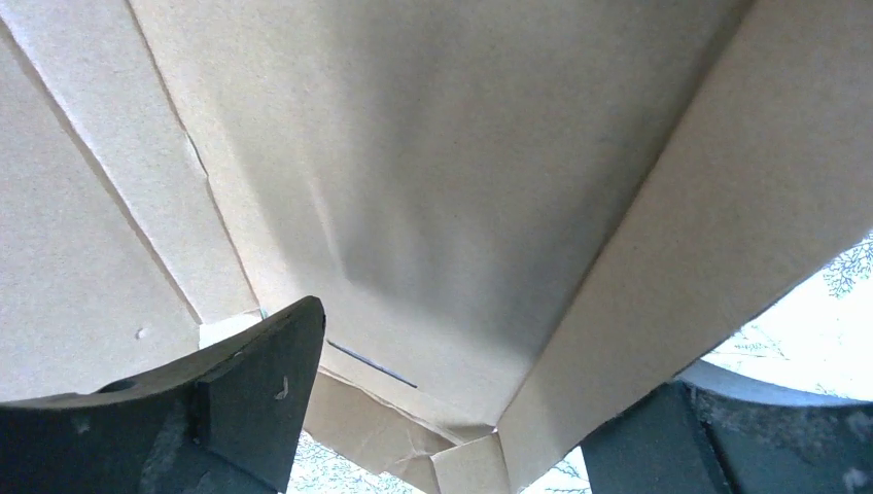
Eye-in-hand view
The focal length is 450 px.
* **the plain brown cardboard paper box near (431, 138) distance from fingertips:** 6.3 cm
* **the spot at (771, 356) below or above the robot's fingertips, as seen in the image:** below
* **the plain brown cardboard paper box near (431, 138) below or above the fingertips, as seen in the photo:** above
